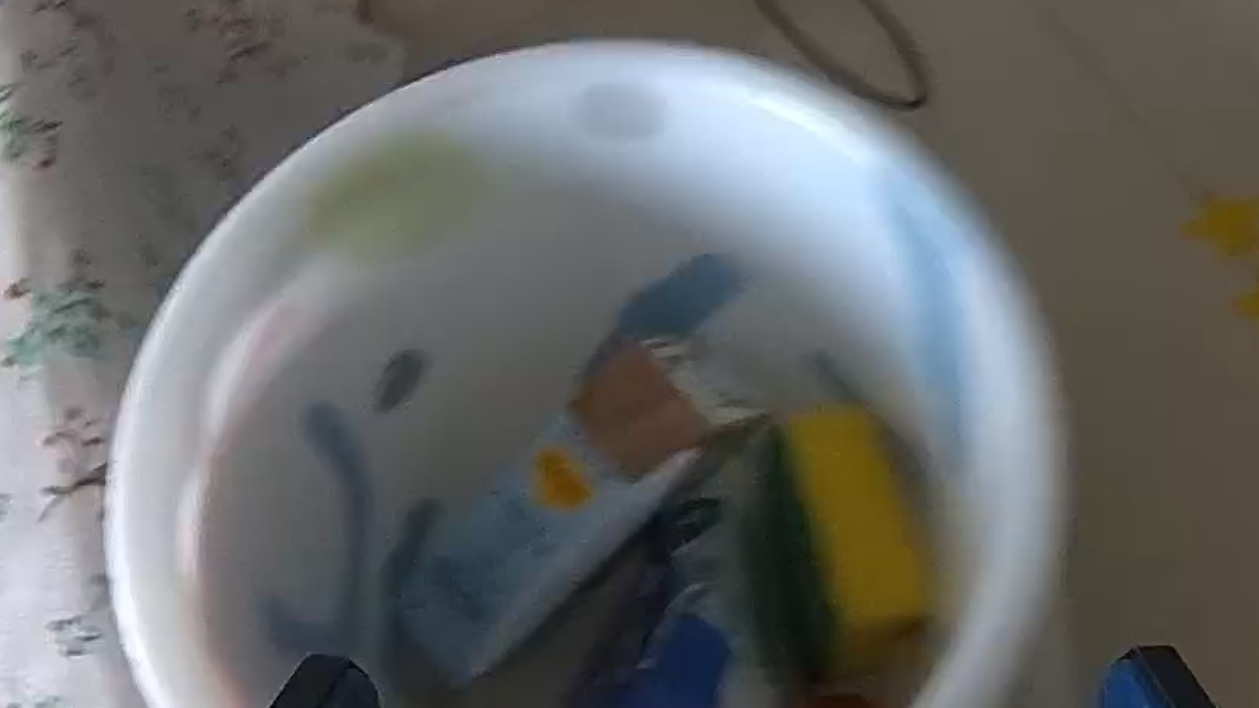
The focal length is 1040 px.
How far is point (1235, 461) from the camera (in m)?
0.40
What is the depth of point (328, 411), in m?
0.23
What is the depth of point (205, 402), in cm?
20.0
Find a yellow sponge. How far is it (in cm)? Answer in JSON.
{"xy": [846, 548], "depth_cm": 24.5}
